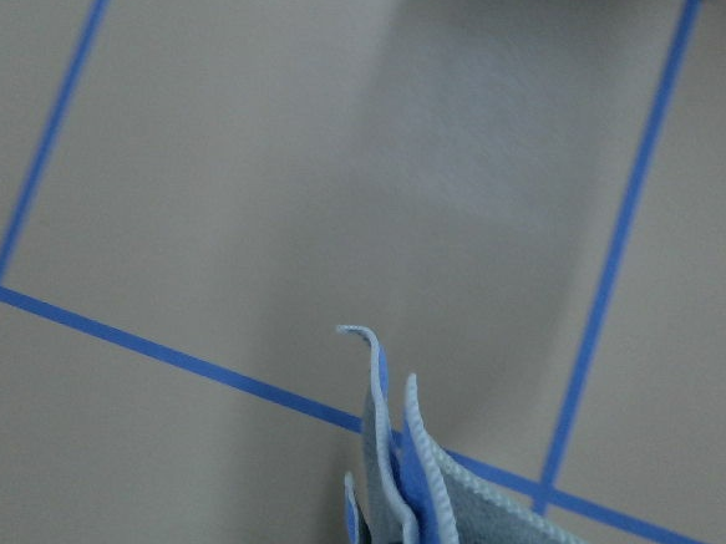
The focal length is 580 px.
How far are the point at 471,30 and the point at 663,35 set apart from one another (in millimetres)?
133

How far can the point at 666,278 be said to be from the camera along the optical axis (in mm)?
381

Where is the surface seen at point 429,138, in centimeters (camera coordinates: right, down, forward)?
(4.6, -9.3, 39.9)

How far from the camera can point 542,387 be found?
38.0 centimetres

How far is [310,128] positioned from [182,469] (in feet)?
0.819

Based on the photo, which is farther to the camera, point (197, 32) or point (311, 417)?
point (197, 32)

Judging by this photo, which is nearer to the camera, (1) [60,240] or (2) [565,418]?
(2) [565,418]

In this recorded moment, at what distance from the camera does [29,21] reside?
425 mm

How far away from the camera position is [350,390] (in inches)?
15.30

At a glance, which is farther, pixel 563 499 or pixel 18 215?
pixel 18 215

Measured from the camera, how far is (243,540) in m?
0.385

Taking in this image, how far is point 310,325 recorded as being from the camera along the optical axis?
394mm

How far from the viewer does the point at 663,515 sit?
1.209 ft

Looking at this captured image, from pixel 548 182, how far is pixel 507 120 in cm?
5.2

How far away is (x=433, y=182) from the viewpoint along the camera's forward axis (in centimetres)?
39.7

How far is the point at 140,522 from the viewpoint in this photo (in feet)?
1.280

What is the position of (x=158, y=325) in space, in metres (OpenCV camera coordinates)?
(-0.141, 0.037, 0.401)

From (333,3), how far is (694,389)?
1.187ft

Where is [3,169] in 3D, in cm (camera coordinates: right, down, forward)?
(-26.0, -7.4, 41.7)

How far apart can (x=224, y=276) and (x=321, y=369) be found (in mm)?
93

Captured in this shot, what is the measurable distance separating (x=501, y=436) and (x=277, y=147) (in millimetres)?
249
